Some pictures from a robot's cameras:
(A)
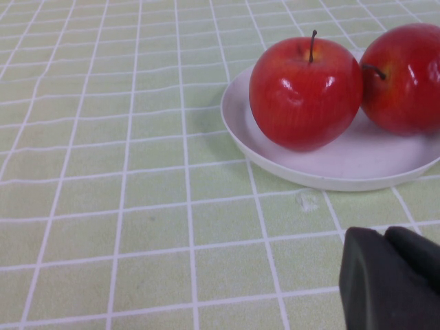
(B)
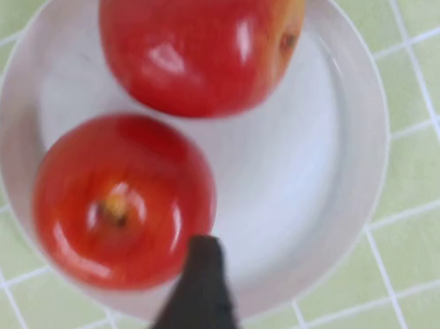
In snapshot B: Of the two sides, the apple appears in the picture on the left.
